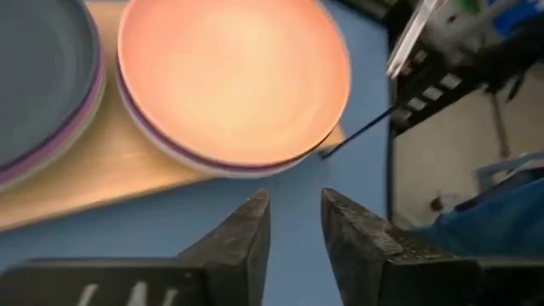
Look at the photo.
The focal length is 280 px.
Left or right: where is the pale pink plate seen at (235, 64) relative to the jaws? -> Easy: left.
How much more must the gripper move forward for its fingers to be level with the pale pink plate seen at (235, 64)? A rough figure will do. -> Roughly 19 centimeters.
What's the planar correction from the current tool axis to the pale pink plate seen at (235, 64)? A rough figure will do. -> You'd move 5 centimeters to the left and 5 centimeters up.
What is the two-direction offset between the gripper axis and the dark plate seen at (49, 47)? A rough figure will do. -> The in-plane displacement from the gripper axis to the dark plate seen at (49, 47) amounts to 18 centimeters to the left and 6 centimeters up.
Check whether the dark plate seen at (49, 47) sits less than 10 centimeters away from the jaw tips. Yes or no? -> no
